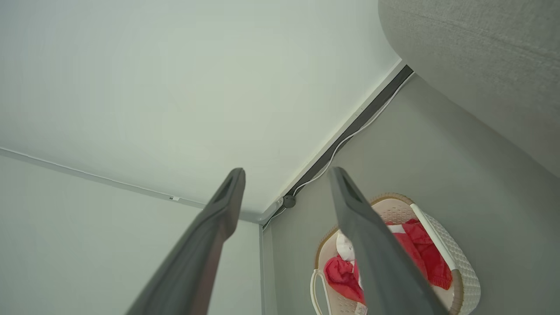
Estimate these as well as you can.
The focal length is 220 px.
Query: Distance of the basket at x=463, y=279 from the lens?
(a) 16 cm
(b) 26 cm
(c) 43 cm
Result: b
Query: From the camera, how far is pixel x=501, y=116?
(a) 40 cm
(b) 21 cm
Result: b
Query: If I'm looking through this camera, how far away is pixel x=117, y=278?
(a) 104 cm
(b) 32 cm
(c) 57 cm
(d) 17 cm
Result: c
